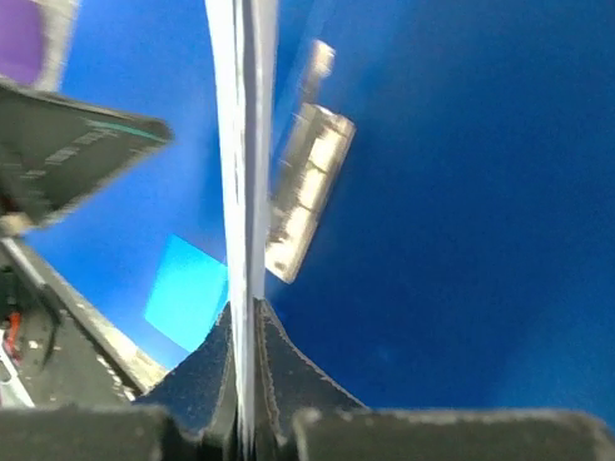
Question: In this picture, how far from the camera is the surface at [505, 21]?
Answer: about 25.3 cm

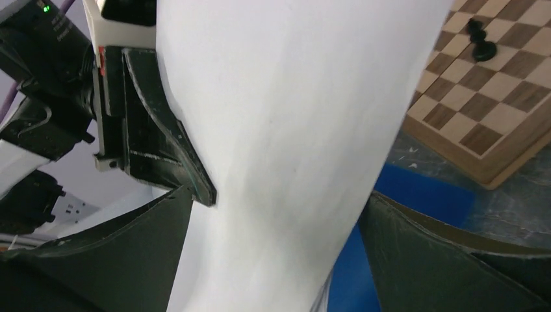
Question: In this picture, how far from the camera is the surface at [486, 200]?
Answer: about 31.2 cm

